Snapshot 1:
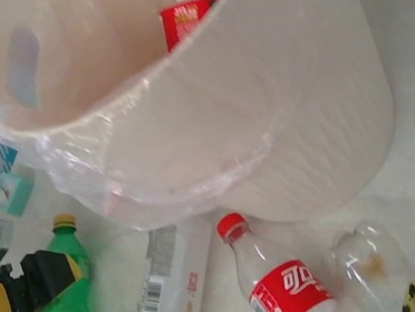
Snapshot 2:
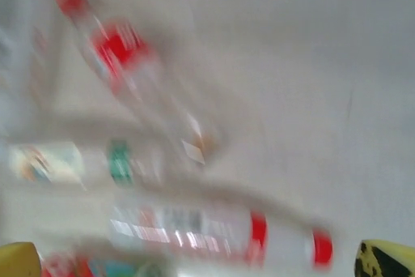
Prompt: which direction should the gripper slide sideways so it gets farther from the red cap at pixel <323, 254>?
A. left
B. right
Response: A

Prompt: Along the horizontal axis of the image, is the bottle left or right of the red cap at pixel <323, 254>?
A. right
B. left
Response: B

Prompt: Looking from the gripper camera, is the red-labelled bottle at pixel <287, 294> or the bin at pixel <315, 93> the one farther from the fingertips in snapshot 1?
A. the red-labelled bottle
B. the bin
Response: A

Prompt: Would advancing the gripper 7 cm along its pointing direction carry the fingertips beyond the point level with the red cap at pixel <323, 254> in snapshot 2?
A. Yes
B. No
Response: B

